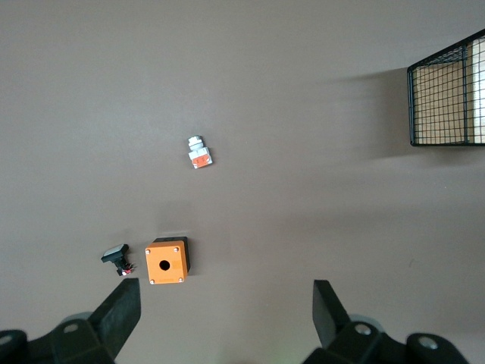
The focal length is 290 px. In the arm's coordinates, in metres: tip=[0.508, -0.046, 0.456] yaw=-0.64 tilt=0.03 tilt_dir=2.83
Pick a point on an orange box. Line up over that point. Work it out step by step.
Orange box: at (167, 254)
Going straight down, the gripper lands at: (246, 193)
Gap right in the image ~ -0.157 m
Gap up in the image ~ -0.113 m
Image right, in the arm's axes = (cos(yaw), sin(yaw)) = (cos(-0.64), sin(-0.64)) = (0.802, -0.597)
Image up, in the arm's axes = (-sin(yaw), cos(yaw)) = (0.597, 0.802)
Move = gap right * image right + gap up * image up = -0.157 * (0.802, -0.597) + (-0.113) * (0.597, 0.802) = (-0.193, 0.003) m
Goal = tip + move = (0.508, -0.046) + (-0.193, 0.003) = (0.315, -0.043) m
Length of the move = sqrt((-0.193)**2 + 0.003**2) = 0.193 m
Lined up before moving (within 0.02 m)? 0.193 >= 0.02, so no
